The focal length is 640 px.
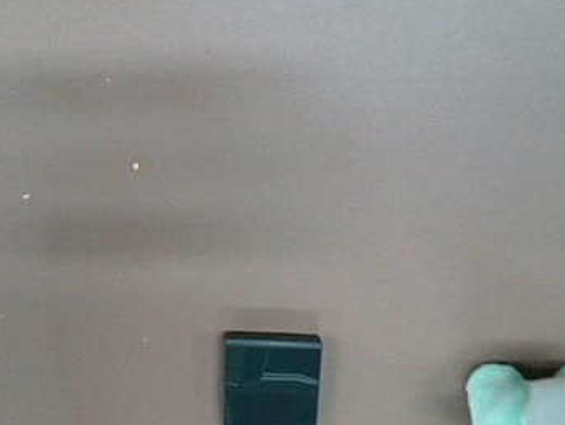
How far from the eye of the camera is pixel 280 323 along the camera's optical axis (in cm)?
47.5

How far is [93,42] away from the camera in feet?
1.366

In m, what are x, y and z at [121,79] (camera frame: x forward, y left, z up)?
(0.424, 0.109, 0.090)

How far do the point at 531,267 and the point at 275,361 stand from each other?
19.4 centimetres

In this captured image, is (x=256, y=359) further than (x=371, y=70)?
Yes

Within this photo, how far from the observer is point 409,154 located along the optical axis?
44.4 centimetres

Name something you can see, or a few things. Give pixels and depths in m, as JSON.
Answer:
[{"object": "black phone", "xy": [270, 387], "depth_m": 0.473}]

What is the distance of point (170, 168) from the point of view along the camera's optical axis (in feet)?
1.447

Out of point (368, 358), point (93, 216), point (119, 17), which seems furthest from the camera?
point (368, 358)

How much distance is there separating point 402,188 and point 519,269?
104 mm

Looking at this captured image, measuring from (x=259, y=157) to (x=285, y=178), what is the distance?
0.078ft

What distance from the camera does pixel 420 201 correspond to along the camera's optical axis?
0.454m

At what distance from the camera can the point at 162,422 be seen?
494 millimetres

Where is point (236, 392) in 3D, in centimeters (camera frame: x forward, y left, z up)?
(47.4, 3.5, -13.5)

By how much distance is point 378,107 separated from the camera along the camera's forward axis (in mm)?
435

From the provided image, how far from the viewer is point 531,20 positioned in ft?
1.394

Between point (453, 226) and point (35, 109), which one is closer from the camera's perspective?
point (35, 109)

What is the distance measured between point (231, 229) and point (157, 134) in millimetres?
85
